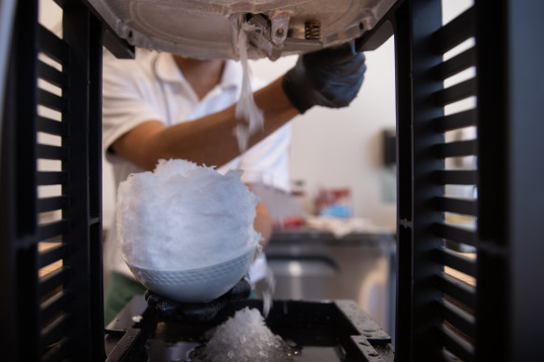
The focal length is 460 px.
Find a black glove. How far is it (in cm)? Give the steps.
Position in the image: (196, 308)
Edges: (155, 311), (249, 295)
Apparent size = sqrt((249 - 155)^2 + (311 - 295)^2) = 95 px
Real size ≈ 10.1 cm
Depth = focal length * real size / apparent size = 460 * 10.1 / 95 = 48.9 cm
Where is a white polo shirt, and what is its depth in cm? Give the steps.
Position in the image: (171, 108)
Edges: (102, 97), (287, 158)
Apparent size = sqrt((287 - 102)^2 + (158 - 97)^2) = 195 px
Real size ≈ 36.4 cm
Depth = focal length * real size / apparent size = 460 * 36.4 / 195 = 85.9 cm
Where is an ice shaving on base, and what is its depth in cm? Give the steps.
Position in the image: (185, 216)
Edges: (118, 220), (254, 214)
Apparent size = sqrt((254 - 118)^2 + (220 - 214)^2) = 136 px
Real size ≈ 13.7 cm
Depth = focal length * real size / apparent size = 460 * 13.7 / 136 = 46.3 cm
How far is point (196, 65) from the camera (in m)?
0.876
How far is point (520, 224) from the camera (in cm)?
34.3
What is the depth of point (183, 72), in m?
0.876
